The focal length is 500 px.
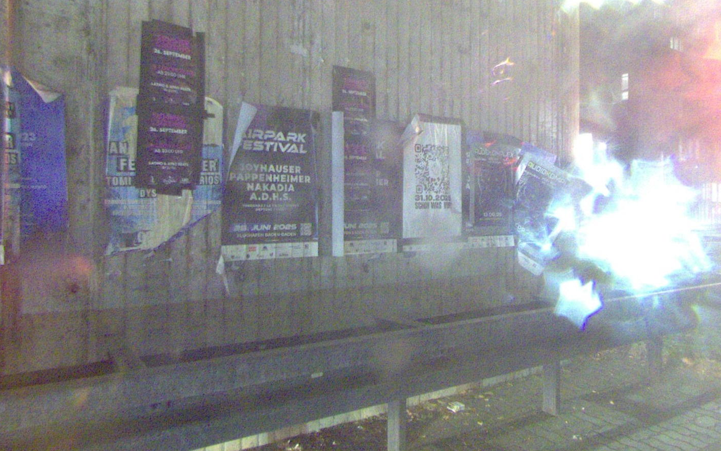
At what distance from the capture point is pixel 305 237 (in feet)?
9.62

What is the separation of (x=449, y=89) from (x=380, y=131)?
745 mm

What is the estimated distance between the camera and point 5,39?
2061 mm

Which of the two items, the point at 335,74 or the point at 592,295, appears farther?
the point at 592,295

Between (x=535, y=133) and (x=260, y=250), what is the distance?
2.60m

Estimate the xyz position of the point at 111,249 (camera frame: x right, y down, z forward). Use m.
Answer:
(-1.19, 0.11, 2.35)

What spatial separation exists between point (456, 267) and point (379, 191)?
888mm

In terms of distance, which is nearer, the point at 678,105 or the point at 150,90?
the point at 150,90

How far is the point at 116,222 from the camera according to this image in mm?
2363

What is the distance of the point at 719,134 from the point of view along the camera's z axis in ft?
172

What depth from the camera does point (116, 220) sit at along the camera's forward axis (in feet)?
7.75

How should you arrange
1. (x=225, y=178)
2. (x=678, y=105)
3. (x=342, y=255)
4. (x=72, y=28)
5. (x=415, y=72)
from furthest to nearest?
(x=678, y=105), (x=415, y=72), (x=342, y=255), (x=225, y=178), (x=72, y=28)

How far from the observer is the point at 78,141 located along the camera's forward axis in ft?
7.46

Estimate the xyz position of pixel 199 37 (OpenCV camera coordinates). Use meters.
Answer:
(-0.85, -0.95, 2.55)

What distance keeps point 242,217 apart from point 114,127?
0.78 metres

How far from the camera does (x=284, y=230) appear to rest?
289 cm

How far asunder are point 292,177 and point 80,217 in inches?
44.6

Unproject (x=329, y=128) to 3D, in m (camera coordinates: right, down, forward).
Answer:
(-0.19, -0.56, 3.00)

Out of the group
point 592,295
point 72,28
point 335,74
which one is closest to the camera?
point 72,28

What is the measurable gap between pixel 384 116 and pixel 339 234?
0.82 meters

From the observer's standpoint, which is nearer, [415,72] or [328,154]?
[328,154]

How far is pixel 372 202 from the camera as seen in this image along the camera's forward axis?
3242 millimetres

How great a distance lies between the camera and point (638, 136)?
1723 inches
